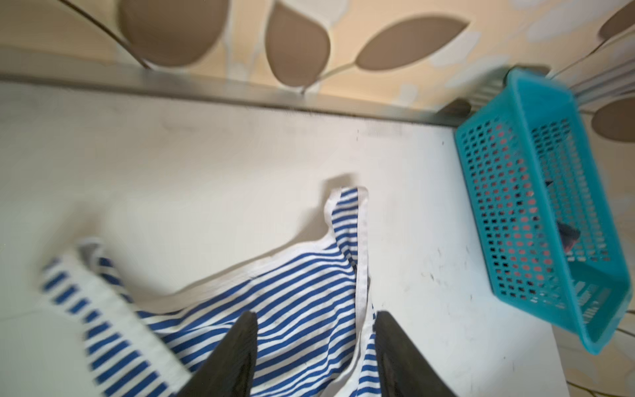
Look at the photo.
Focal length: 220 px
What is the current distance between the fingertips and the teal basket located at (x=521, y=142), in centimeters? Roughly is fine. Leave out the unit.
35
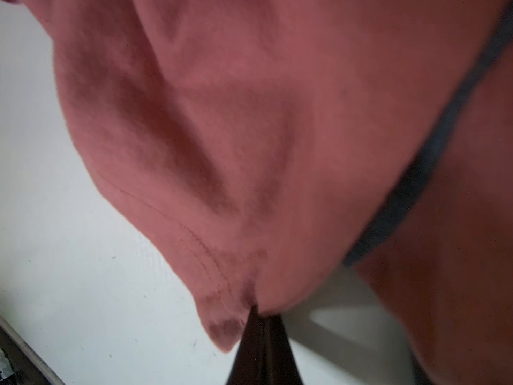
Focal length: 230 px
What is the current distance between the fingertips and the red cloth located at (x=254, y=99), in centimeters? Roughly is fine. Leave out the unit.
8
